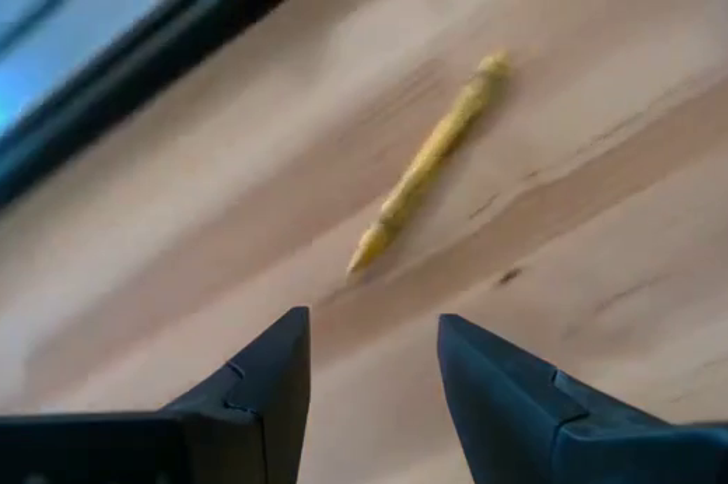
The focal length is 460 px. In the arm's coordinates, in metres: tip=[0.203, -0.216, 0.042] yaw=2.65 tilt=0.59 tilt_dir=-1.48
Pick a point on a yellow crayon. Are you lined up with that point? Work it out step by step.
Yellow crayon: pixel (430, 158)
Spot straight below the gripper: (426, 322)
Gap right in the image ≈ 0.003 m
Gap up in the image ≈ 0.058 m
Image right, in the arm's axes = (cos(yaw), sin(yaw)) = (cos(2.65), sin(2.65)) = (-0.882, 0.472)
Image up, in the arm's axes = (-sin(yaw), cos(yaw)) = (-0.472, -0.882)
Move = gap right * image right + gap up * image up = 0.003 * (-0.882, 0.472) + 0.058 * (-0.472, -0.882) = (-0.030, -0.050) m
Target = tip + move = (0.203, -0.216) + (-0.030, -0.050) = (0.173, -0.266) m
Distance to move = sqrt((-0.030)^2 + (-0.050)^2) = 0.058 m
Lined up (within 0.02 m)? 0.058 >= 0.02, so no
